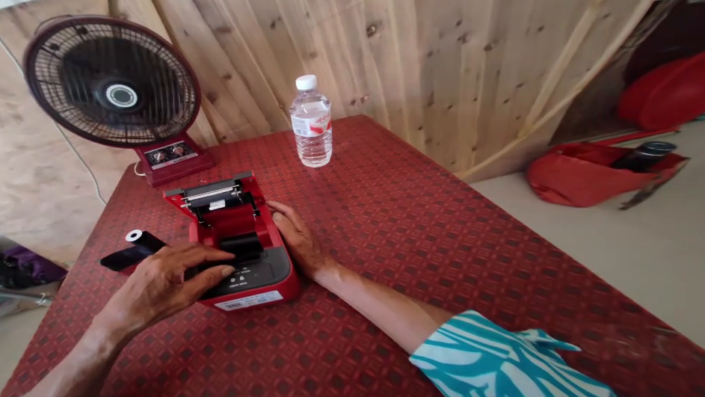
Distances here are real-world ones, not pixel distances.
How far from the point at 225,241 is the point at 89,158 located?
75.2cm

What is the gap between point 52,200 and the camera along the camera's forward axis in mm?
579

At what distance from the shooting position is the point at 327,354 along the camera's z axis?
28.1 cm

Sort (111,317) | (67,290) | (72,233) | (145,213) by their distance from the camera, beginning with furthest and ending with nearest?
(72,233) > (145,213) > (67,290) > (111,317)

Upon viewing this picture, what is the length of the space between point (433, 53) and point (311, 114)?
66.0 cm

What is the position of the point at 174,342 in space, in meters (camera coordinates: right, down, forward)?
(-0.209, 0.242, 0.249)

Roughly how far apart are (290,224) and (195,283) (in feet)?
0.49

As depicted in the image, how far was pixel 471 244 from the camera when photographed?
0.42 metres

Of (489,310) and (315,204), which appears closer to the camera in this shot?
(489,310)

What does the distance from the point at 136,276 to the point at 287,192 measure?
12.90 inches

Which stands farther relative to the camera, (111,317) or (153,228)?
(153,228)

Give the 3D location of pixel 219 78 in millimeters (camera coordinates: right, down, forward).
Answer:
(-349, -449, 579)

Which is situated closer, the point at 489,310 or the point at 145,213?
the point at 489,310

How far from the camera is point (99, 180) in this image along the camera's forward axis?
610 millimetres

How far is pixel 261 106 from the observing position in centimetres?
69.5

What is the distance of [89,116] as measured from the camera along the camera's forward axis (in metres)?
0.37

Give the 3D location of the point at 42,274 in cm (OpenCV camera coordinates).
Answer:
(-147.5, 52.7, 73.6)

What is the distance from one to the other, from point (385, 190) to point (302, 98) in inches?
10.12

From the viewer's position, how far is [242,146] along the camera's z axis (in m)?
0.60

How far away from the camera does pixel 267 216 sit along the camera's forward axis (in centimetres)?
31.4

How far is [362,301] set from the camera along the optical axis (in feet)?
0.97

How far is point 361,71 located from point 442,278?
76.1 cm

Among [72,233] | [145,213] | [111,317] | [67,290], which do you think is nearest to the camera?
[111,317]
